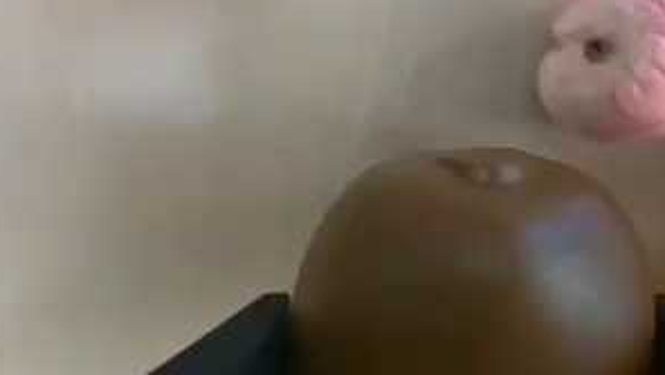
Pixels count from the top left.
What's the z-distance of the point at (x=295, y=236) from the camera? ~0.122 metres
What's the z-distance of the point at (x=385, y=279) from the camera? ~0.087 metres
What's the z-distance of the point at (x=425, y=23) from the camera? ~0.117 metres
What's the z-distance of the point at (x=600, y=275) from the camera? ~0.085 metres
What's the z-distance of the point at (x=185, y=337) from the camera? ~0.126 metres
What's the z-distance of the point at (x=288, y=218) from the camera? ~0.121 metres
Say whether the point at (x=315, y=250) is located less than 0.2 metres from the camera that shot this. Yes
